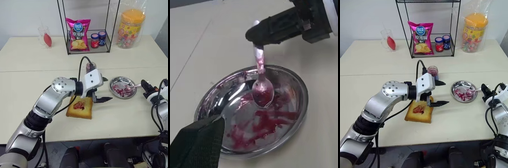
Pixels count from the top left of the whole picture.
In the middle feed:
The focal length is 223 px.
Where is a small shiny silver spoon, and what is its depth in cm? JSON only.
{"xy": [261, 81], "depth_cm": 28.6}
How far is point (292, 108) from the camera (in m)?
0.27
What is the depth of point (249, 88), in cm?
29.7
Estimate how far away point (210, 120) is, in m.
0.09
